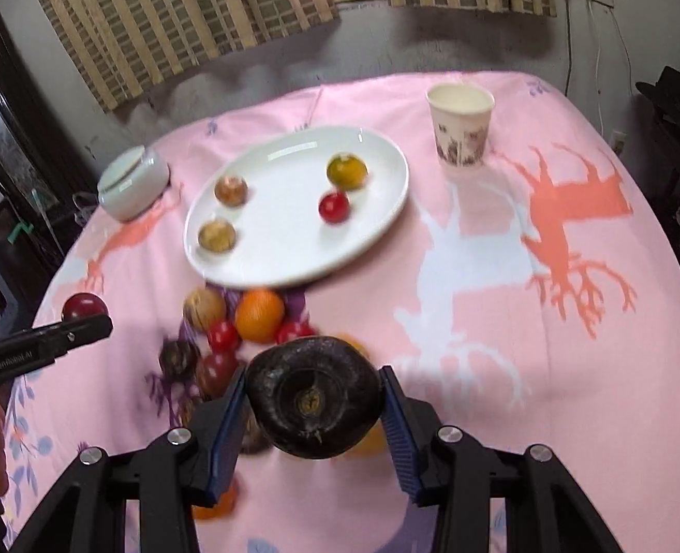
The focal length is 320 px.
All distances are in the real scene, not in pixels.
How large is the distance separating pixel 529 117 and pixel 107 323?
52.5cm

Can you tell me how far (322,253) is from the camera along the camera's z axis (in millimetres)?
296

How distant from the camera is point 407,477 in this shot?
69 mm

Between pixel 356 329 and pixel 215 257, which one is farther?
pixel 215 257

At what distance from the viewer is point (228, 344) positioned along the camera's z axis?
9.80 inches

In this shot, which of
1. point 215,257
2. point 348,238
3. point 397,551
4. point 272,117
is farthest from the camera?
point 272,117

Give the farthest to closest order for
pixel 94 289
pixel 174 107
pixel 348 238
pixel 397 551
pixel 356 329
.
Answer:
pixel 174 107, pixel 94 289, pixel 348 238, pixel 356 329, pixel 397 551

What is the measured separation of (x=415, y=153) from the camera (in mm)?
357

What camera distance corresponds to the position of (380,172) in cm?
33.9

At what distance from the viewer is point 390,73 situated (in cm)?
86.3

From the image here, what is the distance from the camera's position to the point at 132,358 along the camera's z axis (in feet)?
0.934

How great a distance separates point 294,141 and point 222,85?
30.58 inches

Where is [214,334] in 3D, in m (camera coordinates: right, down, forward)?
(-0.105, 0.048, 0.250)

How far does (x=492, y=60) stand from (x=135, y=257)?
1081 mm

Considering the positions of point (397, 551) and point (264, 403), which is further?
point (397, 551)

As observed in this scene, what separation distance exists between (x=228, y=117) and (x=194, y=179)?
0.192 metres

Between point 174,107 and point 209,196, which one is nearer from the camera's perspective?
point 209,196

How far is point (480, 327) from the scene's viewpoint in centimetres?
22.2

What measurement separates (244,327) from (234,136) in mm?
401

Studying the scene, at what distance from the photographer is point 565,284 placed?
213mm

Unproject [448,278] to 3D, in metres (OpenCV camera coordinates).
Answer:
(0.090, 0.001, 0.254)

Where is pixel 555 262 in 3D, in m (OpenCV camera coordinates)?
(0.183, -0.014, 0.226)

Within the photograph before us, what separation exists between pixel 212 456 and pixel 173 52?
3.821 feet
